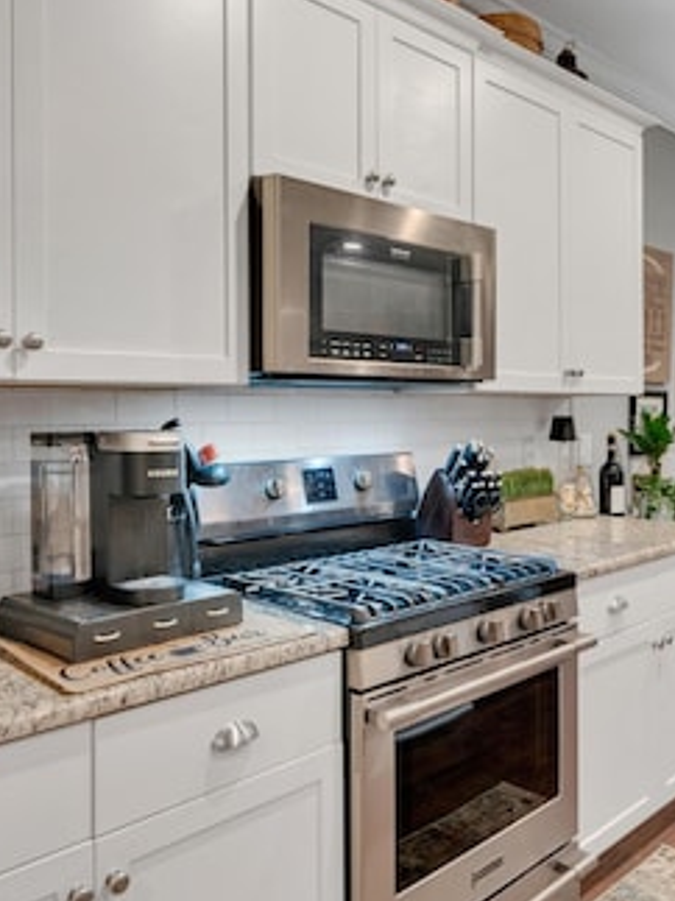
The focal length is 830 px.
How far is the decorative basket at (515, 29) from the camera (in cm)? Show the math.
Edge pixels: (480, 12), (545, 51)
True size ≈ 23.7 cm
Size in pixels = sqrt((545 - 480)^2 + (51 - 12)^2) = 76 px
Depth = focal length * true size / size in pixels = 830 * 23.7 / 76 = 258.8 cm
